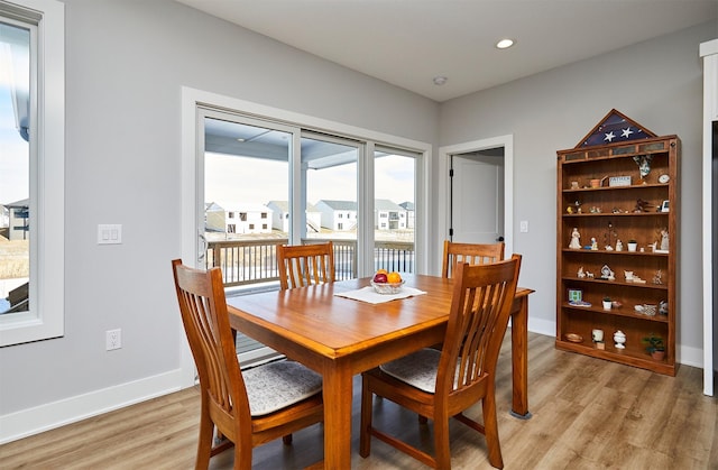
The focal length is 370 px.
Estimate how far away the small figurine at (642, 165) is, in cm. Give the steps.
Endpoints: (643, 154), (643, 179)
Physical size ≈ 20.0 cm
Size in the image = 179 − 154 = 25 px
Depth = focal length × physical size ÷ size in the image = 370 × 20.0 ÷ 25 = 296.0 cm
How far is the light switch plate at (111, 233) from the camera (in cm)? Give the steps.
Endpoints: (97, 234), (122, 234)
Physical size ≈ 15.5 cm
Size in the image = 122 − 97 = 25 px
Depth = focal length × physical size ÷ size in the image = 370 × 15.5 ÷ 25 = 229.4 cm
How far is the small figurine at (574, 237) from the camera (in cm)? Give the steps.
Endpoints: (575, 227), (575, 249)
Physical size ≈ 20.3 cm
Size in the image = 249 − 227 = 22 px
Depth = focal length × physical size ÷ size in the image = 370 × 20.3 ÷ 22 = 341.4 cm
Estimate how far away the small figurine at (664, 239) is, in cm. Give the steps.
Endpoints: (665, 229), (664, 252)
Physical size ≈ 17.9 cm
Size in the image = √((665 − 664)² + (252 − 229)²) = 23 px
Depth = focal length × physical size ÷ size in the image = 370 × 17.9 ÷ 23 = 288.0 cm
